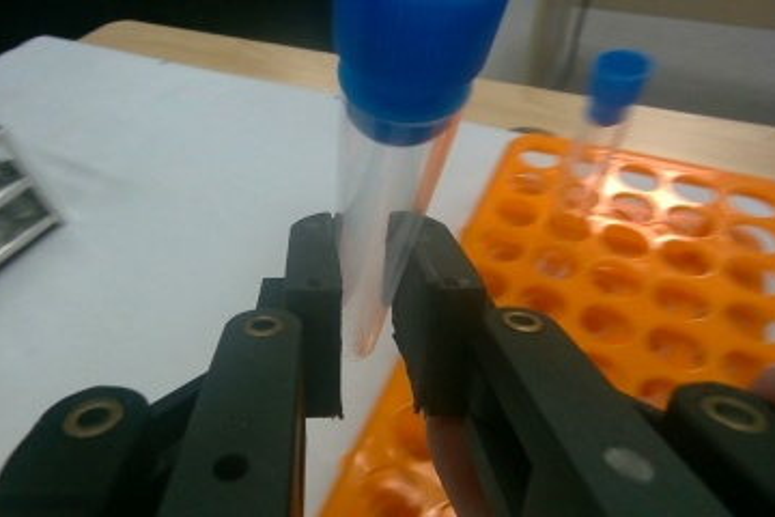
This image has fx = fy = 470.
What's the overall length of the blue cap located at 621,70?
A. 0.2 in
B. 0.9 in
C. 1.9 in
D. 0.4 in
B.
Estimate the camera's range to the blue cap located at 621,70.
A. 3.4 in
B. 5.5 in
B.
